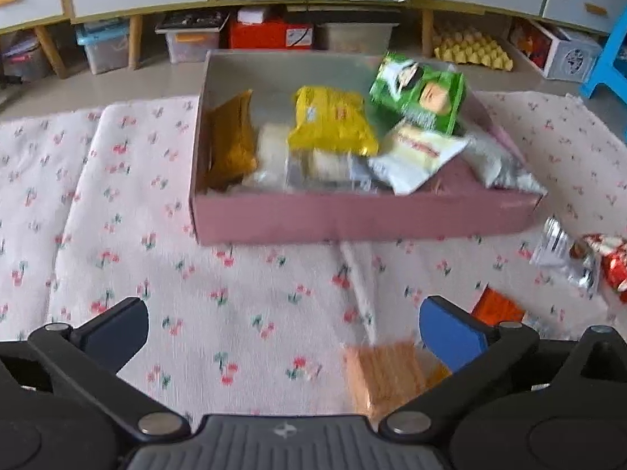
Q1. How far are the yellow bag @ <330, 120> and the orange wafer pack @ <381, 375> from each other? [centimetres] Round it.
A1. 18

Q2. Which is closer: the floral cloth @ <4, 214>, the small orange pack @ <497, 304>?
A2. small orange pack

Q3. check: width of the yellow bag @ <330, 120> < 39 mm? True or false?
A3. false

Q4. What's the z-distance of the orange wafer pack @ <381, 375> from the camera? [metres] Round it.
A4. 0.20

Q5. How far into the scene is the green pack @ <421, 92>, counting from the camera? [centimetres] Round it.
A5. 33

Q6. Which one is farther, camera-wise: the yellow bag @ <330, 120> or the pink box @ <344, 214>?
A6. yellow bag

